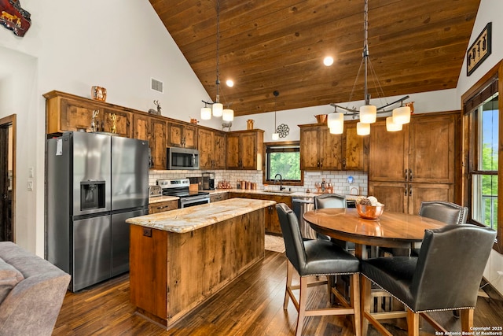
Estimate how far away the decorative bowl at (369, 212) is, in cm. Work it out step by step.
Opposite edges: (356, 211), (383, 211)
Physical size ≈ 26.8 cm
Apparent size = 383 - 356 = 27 px
Focal length ≈ 240 px
Distance = focal length × physical size / apparent size = 240 × 26.8 / 27 = 238.2 cm
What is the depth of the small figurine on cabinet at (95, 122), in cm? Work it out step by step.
Opposite edges: (95, 109), (95, 131)
Physical size ≈ 30.5 cm
Apparent size = 131 - 109 = 22 px
Distance = focal length × physical size / apparent size = 240 × 30.5 / 22 = 332.7 cm
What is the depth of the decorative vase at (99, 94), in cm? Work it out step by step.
Opposite edges: (99, 86), (99, 101)
Physical size ≈ 21.3 cm
Apparent size = 101 - 86 = 15 px
Distance = focal length × physical size / apparent size = 240 × 21.3 / 15 = 340.8 cm
